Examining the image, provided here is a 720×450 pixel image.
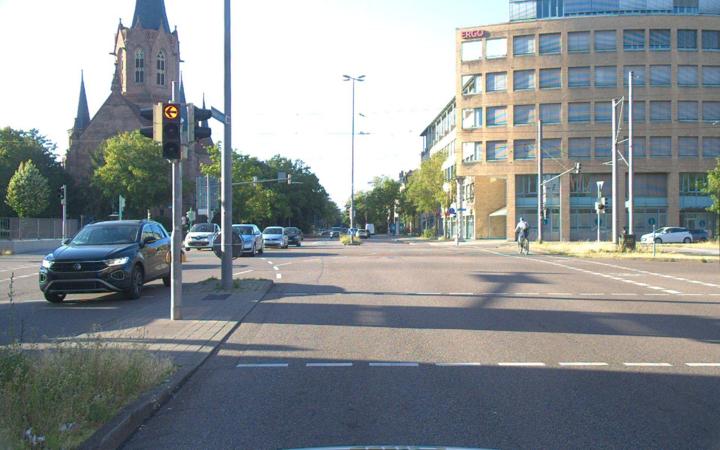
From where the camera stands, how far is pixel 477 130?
6567 centimetres

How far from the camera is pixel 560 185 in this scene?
6326 cm

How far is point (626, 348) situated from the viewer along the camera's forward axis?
7268mm

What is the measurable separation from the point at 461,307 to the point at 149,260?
664cm

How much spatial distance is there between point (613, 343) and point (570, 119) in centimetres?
5969

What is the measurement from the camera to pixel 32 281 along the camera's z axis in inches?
667

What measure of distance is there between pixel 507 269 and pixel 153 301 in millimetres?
10862

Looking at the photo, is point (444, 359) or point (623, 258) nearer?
point (444, 359)

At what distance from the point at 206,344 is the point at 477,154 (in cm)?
6079

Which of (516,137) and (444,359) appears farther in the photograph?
(516,137)

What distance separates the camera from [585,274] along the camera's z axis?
1688 centimetres

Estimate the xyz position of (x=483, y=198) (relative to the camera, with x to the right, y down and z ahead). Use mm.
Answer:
(14732, -2691, 76073)

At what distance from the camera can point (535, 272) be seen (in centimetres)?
1767

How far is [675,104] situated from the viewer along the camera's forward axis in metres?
62.4

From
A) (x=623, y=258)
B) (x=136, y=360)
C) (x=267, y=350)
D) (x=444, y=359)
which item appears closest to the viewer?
(x=136, y=360)

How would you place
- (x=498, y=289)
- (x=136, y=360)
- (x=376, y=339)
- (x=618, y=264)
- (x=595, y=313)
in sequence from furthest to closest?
(x=618, y=264) > (x=498, y=289) > (x=595, y=313) > (x=376, y=339) > (x=136, y=360)

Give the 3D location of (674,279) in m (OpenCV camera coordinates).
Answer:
(8.01, 1.45, 15.74)

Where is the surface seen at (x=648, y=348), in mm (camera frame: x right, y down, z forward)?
(3453, 1476, 7401)

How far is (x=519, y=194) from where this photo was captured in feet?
219

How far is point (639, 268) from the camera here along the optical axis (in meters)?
19.1

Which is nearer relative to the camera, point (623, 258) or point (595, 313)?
point (595, 313)

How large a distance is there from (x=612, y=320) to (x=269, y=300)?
20.1 feet

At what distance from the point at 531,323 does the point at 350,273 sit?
343 inches
